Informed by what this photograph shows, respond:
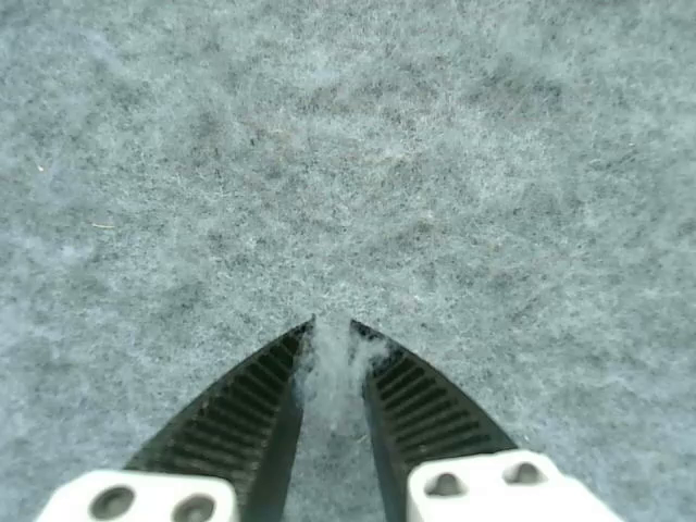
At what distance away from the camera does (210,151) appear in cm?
14.6

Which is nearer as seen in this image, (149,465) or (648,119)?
(149,465)

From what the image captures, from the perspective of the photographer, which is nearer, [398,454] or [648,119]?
[398,454]

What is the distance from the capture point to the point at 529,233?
14.2 centimetres

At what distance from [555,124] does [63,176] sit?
14.5cm

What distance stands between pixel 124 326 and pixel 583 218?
0.14 meters

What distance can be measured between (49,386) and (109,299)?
0.096 feet

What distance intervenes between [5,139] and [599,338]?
0.599 ft

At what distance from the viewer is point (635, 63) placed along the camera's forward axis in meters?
0.15

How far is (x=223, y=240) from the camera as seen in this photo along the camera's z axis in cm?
14.3

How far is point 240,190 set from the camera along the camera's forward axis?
0.474 feet

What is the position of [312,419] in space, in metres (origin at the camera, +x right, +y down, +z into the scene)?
(-0.010, 0.044, 0.137)

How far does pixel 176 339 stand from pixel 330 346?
4.4 centimetres

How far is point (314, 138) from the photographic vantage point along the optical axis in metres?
0.15

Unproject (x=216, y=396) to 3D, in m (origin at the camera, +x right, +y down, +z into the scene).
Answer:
(-0.026, 0.027, 0.098)

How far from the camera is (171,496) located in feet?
0.23

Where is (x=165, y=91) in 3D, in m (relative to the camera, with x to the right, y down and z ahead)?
(-0.055, -0.050, 0.147)

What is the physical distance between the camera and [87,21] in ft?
0.49

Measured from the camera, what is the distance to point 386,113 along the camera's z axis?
0.15 m

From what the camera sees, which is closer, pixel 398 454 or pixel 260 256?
pixel 398 454

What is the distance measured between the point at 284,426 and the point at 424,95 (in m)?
0.10
